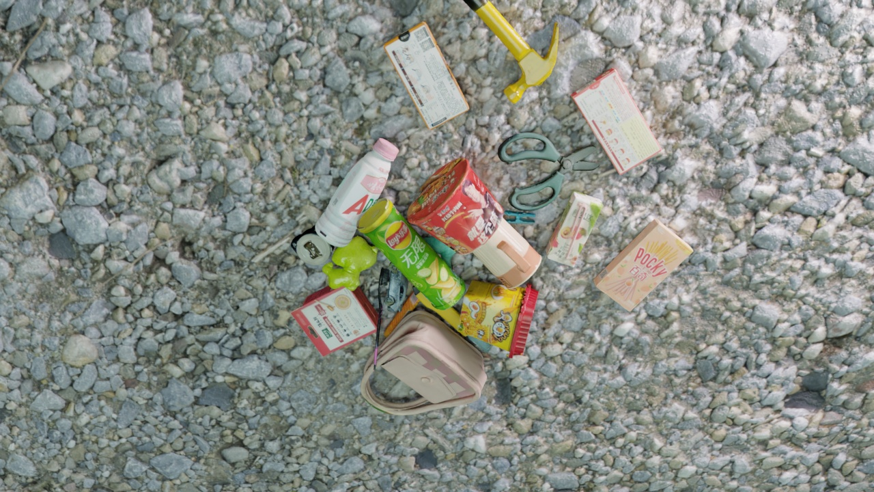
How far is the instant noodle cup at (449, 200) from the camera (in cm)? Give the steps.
Opposite edges: (428, 177), (479, 246)
Actual span across the view ≈ 14.2 cm
Span in the image = √((479 - 428)² + (246 - 177)²) = 86 px
Focal length ≈ 630 px
Depth = focal length · actual span / span in the image = 630 · 14.2 / 86 = 104.0 cm
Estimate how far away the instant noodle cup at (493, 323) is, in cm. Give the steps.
Opposite edges: (528, 284), (510, 357)
Actual span across the view ≈ 13.5 cm
Span in the image = √((528 - 510)² + (357 - 284)²) = 75 px
Depth = focal length · actual span / span in the image = 630 · 13.5 / 75 = 113.4 cm
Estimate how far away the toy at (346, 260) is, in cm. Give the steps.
Opposite edges: (366, 240), (331, 288)
Actual span across the view ≈ 10.5 cm
Span in the image = √((366 - 331)² + (288 - 240)²) = 59 px
Depth = focal length · actual span / span in the image = 630 · 10.5 / 59 = 112.1 cm
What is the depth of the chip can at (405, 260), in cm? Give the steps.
Opposite edges: (367, 209), (458, 300)
Actual span across the view ≈ 22.0 cm
Span in the image = √((458 - 367)² + (300 - 209)²) = 129 px
Depth = focal length · actual span / span in the image = 630 · 22.0 / 129 = 107.4 cm
